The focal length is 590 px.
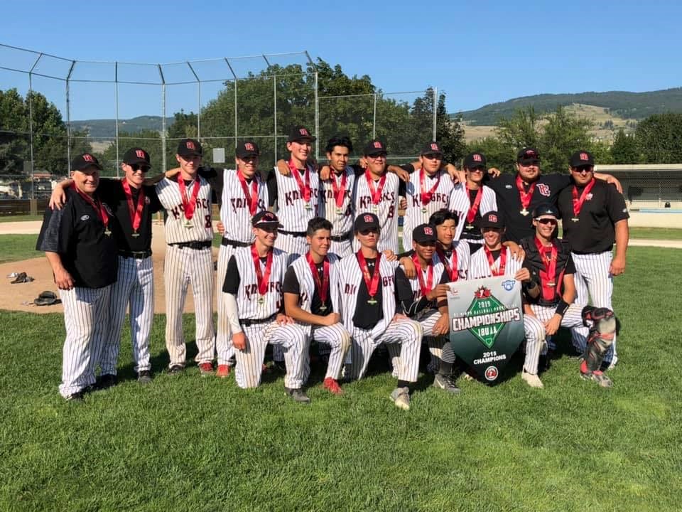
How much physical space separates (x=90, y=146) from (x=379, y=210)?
952 inches

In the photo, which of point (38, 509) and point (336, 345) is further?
point (336, 345)

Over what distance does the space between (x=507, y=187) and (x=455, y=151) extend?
32.9 m

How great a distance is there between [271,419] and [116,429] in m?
1.11

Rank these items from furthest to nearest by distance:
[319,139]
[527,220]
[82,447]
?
[319,139] > [527,220] > [82,447]

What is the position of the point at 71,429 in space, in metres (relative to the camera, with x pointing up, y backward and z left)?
(-1.24, -4.21, 1.93)

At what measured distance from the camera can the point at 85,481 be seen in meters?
3.52

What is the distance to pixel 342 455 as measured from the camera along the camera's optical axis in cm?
388

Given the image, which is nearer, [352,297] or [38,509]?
[38,509]

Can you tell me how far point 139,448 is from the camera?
3939 mm

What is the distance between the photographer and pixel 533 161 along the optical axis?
19.8 ft

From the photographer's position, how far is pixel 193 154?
5457 millimetres

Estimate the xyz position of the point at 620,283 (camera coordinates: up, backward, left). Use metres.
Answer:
(-0.52, -11.16, -5.30)

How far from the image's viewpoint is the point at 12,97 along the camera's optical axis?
84.1 feet

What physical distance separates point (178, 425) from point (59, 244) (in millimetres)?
1675

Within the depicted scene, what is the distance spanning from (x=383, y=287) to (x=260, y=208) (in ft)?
4.70

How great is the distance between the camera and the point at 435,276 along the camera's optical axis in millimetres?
5371

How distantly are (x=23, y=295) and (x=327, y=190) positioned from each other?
19.0 feet

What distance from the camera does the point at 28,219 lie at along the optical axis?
83.9 feet

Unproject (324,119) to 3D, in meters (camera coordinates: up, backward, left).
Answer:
(5.18, -22.27, 0.63)

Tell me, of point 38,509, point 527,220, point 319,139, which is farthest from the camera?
point 319,139

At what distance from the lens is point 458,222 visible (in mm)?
6035

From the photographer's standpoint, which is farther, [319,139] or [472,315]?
[319,139]
